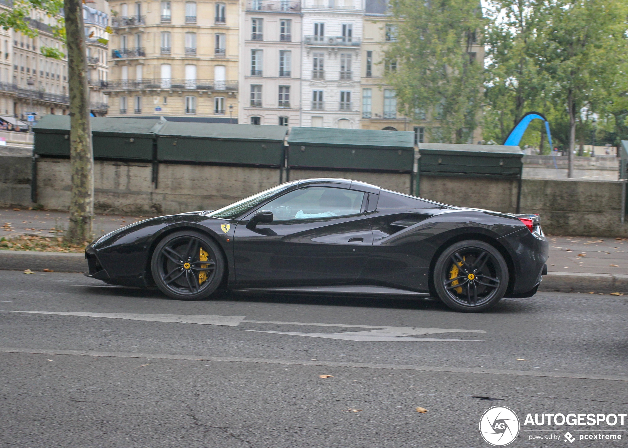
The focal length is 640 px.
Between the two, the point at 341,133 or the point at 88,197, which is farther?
the point at 341,133

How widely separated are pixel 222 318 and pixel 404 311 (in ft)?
5.87

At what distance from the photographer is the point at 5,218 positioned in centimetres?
1145

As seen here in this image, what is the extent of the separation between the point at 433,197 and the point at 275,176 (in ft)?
10.2

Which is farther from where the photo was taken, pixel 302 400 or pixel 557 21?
pixel 557 21

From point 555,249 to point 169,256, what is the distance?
6717 millimetres

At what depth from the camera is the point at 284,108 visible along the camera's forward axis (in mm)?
64125

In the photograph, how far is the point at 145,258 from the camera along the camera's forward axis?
6.25 m

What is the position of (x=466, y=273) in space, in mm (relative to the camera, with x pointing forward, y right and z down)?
(6188, 1463, 478)

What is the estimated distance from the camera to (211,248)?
20.4 feet

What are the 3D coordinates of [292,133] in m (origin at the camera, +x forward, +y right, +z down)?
(12.73, -0.43, -1.79)

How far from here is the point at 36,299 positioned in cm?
614

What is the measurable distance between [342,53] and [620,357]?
2443 inches

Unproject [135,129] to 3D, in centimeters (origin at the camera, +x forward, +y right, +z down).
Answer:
(1277, -355, -186)

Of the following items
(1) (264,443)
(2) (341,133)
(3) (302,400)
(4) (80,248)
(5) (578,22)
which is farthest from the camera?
(5) (578,22)

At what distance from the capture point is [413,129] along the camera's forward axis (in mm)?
63188

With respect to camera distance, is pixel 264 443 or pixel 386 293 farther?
pixel 386 293

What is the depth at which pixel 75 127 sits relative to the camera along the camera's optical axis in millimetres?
9242

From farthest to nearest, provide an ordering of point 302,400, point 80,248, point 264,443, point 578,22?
point 578,22 > point 80,248 > point 302,400 > point 264,443

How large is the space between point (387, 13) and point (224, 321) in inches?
2278

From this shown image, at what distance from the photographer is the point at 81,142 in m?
9.27

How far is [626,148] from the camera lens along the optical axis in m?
12.8

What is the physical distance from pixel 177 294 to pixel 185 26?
62394 millimetres
